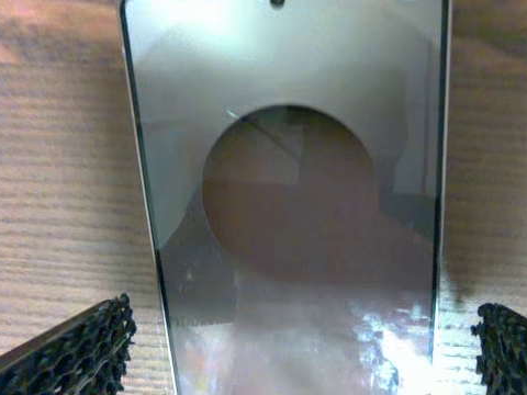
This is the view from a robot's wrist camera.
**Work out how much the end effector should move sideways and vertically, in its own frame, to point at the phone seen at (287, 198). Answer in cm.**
The gripper should go 0.6 cm left and 2.9 cm up.

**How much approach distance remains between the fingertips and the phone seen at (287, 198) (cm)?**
About 1.7 cm, forward only.

